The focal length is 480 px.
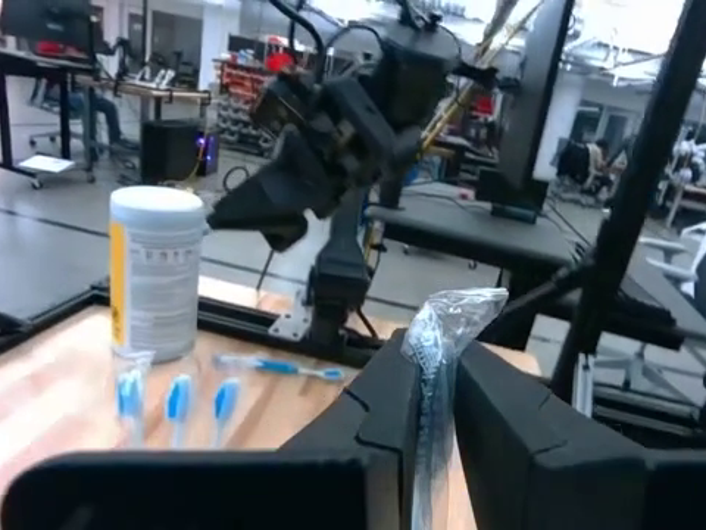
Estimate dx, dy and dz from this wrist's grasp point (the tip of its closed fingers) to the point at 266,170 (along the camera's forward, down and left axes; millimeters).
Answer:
(238, -88, 79)

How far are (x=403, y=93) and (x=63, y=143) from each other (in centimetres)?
477.1

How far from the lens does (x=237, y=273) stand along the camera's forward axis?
3.044 metres

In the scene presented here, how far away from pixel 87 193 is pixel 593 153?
4.381 m

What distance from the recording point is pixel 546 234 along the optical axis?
3.678 ft

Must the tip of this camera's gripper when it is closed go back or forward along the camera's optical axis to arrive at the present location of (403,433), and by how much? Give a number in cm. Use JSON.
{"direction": "back", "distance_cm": 4.4}

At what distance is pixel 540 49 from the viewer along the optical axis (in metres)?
0.913

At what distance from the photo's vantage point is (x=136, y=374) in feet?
1.984

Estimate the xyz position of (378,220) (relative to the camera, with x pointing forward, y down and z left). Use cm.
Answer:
(101.0, -9.5, -5.6)

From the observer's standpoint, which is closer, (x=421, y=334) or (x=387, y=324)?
(x=421, y=334)

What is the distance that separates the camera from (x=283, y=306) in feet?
2.773

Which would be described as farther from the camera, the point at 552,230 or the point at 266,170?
the point at 552,230

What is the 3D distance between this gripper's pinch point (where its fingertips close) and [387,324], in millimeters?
745

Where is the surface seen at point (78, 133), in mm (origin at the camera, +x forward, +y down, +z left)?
(4537, -1204, 2499)

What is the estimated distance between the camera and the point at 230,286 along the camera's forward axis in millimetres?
892

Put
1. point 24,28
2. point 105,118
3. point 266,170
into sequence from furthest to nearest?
point 105,118 → point 24,28 → point 266,170

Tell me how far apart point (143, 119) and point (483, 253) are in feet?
13.734

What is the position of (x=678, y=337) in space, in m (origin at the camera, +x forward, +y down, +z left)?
(0.896, 0.145, -0.651)

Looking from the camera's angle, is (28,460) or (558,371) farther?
(558,371)

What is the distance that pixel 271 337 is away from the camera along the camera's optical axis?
28.59 inches

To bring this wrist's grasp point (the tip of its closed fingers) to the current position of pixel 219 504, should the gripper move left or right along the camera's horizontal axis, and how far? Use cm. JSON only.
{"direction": "left", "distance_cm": 2.9}

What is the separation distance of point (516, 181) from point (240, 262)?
2.495m

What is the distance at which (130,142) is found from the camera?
4.754 m

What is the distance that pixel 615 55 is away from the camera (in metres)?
3.963

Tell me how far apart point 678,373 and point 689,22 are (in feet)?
8.663

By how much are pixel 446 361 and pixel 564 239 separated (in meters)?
1.133

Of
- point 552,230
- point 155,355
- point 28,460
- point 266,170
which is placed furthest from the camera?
point 552,230
